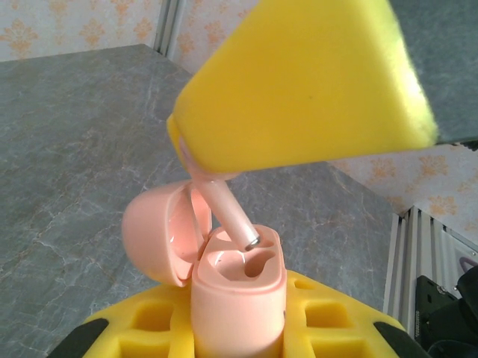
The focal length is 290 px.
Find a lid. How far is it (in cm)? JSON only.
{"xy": [168, 219], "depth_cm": 5.7}
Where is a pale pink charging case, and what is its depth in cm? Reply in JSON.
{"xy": [237, 287], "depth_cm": 5.4}
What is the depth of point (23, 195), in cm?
32.9
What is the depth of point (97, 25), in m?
0.595
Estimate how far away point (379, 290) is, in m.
0.428
